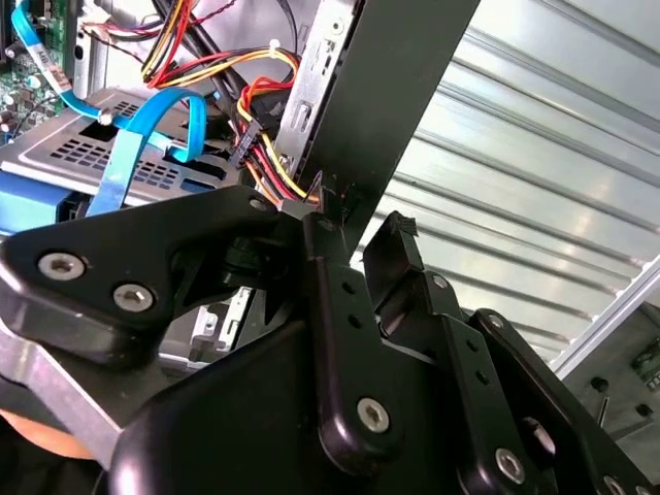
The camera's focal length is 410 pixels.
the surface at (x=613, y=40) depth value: 308mm
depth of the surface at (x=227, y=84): 239mm
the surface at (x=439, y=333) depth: 100mm
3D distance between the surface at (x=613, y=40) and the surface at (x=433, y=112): 143mm
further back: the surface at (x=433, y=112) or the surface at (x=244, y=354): The surface at (x=433, y=112)
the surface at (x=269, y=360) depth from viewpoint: 73mm
